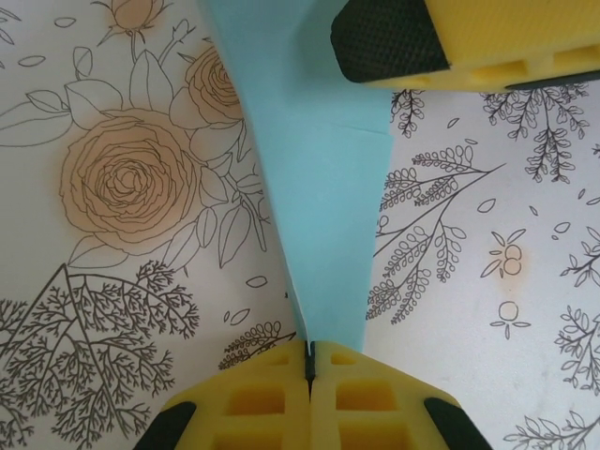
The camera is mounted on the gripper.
the large orange rose @ 129,183 width estimate (centimetres):
4
